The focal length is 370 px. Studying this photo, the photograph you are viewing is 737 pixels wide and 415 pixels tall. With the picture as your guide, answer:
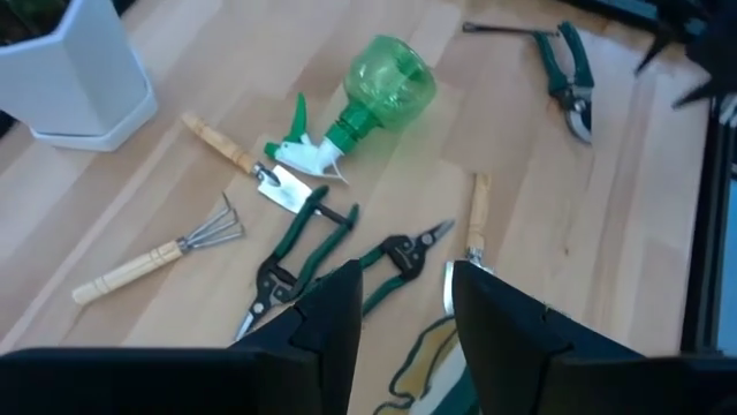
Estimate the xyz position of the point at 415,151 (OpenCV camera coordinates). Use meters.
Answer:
(0.048, -0.066, 0.413)

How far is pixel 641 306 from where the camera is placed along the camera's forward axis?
0.365 m

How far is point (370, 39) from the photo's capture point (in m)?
0.467

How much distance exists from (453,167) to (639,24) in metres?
0.350

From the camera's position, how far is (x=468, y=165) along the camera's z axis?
41.0cm

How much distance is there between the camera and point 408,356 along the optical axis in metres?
0.333

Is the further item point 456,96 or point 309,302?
point 456,96

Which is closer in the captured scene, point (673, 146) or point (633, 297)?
point (633, 297)

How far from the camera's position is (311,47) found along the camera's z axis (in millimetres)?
457

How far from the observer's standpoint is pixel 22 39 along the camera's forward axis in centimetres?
29.1

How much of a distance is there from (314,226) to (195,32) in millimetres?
297

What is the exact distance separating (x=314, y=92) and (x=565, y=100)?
0.972 ft

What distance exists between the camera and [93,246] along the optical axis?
1.163 ft

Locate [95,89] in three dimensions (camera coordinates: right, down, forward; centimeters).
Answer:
(-24.5, -10.8, 32.7)

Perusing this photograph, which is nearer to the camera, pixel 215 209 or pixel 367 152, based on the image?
pixel 215 209

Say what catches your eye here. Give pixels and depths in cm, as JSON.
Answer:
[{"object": "small wooden-handled trowel", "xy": [236, 156], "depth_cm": 37.9}, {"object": "wooden-handled rake", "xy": [156, 259], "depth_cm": 34.0}]

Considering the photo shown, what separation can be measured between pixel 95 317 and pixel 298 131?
25.4 cm

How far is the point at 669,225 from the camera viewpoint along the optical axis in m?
0.399
